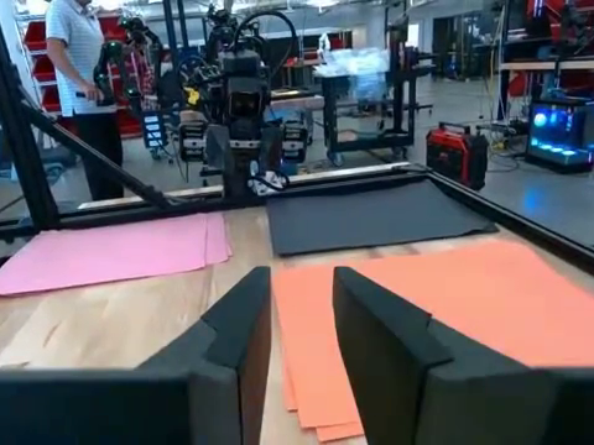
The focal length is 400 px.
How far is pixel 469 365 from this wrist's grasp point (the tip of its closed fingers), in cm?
5.4

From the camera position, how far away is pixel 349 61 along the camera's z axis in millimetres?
3303

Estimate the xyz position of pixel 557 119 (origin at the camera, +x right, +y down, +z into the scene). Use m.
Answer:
(1.998, -0.795, 3.227)

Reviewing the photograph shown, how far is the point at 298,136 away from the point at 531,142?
3.485 metres

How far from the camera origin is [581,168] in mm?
3199

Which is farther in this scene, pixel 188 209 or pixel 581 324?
pixel 188 209

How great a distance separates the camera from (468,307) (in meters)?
0.405

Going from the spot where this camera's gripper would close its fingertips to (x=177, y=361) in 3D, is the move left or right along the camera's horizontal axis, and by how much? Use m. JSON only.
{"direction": "left", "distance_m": 0.020}

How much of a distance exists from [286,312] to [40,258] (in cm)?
43.2

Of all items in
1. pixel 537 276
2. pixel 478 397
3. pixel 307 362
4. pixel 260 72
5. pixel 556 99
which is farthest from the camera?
pixel 556 99

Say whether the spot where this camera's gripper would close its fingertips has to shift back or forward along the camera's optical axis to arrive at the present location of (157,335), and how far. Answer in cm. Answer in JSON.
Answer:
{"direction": "forward", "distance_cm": 28.1}

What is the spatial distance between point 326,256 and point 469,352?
47.2 cm

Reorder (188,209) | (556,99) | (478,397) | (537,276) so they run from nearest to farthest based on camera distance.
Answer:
(478,397) → (537,276) → (188,209) → (556,99)

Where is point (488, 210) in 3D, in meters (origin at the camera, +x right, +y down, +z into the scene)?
(0.292, -0.018, 0.637)

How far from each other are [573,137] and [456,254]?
3.291 m

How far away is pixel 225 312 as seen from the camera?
0.077m

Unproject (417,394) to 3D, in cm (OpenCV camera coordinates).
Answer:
(1.8, 2.7, 6.3)

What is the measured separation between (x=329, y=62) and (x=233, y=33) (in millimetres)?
2857

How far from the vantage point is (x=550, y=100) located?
3.258m

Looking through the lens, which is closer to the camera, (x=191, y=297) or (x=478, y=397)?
(x=478, y=397)

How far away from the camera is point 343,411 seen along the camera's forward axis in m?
0.291

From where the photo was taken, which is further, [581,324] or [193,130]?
[193,130]

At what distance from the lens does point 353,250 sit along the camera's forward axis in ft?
1.814

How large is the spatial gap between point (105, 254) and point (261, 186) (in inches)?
12.38

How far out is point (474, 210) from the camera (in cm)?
65.8

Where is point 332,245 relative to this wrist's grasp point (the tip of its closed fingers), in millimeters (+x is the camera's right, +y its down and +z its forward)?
(46, 13, 456)

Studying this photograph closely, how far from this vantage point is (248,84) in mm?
553
